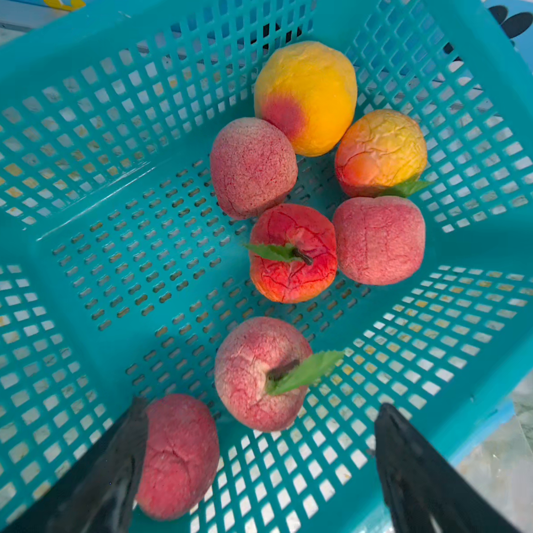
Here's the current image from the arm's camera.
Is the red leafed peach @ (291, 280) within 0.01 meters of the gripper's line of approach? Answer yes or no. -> no
